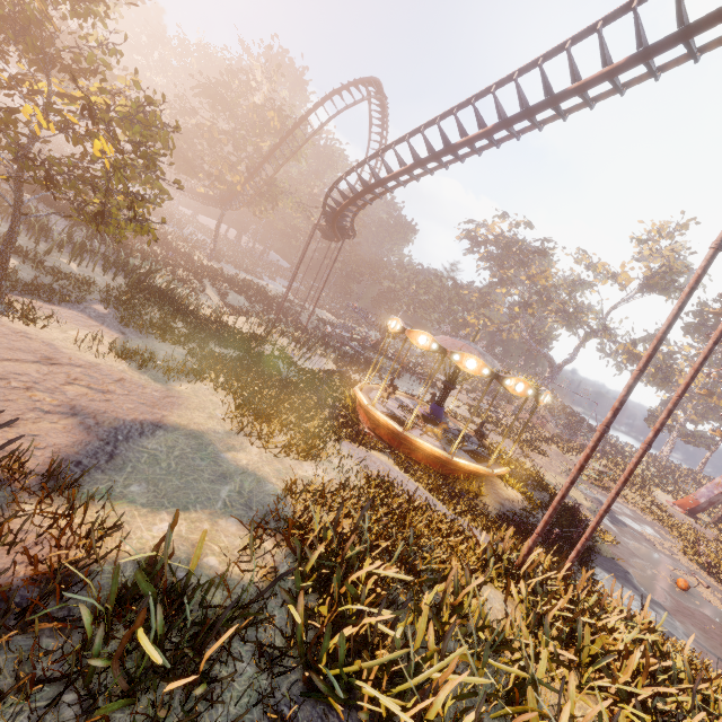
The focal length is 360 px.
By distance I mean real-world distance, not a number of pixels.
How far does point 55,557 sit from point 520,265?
5659 centimetres

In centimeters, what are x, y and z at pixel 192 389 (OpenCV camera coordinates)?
(-443, 76, 948)

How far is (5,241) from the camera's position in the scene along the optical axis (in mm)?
8148

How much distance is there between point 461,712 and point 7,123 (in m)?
11.6

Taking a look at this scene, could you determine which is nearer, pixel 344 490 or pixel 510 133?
pixel 344 490

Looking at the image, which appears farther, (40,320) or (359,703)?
(40,320)

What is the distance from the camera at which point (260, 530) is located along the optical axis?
587 cm

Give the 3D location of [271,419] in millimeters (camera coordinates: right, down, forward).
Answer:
(-2490, 1613, 10023)

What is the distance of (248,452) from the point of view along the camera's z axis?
7.87 metres

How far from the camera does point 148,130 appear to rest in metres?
8.41

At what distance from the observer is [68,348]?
8609 mm

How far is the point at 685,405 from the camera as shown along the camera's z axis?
212 ft

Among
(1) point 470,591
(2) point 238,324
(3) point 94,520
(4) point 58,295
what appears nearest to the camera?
(3) point 94,520

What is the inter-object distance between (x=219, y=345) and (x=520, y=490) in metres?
14.7

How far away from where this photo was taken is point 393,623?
456 cm

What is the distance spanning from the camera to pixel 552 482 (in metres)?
22.7

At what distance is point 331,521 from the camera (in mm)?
6699

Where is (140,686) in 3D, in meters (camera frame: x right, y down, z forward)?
(-2.04, 3.01, 3.34)

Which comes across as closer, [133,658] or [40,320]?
[133,658]

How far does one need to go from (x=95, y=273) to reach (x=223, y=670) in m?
16.0

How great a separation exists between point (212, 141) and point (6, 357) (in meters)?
36.5

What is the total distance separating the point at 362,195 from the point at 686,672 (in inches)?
835

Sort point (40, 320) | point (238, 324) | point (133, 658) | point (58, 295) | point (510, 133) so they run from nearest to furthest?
point (133, 658)
point (40, 320)
point (58, 295)
point (510, 133)
point (238, 324)
